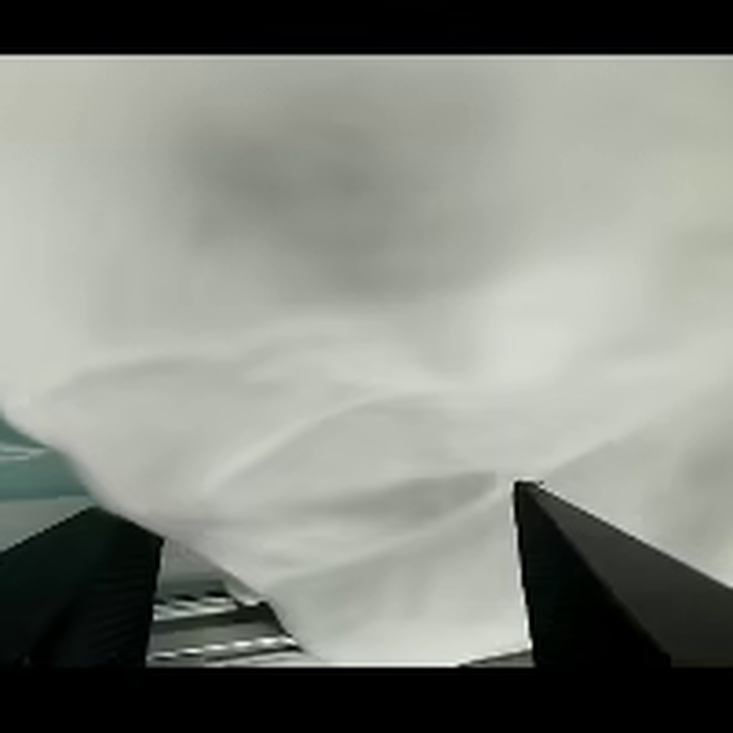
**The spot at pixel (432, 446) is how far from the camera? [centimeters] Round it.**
20cm

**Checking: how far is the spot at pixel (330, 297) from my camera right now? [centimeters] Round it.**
15cm

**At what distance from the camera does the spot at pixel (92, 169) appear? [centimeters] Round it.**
12cm

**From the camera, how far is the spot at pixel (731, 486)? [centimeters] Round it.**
22cm

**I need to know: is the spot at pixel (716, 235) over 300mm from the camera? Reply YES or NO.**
NO

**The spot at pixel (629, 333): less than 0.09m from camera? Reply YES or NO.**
NO

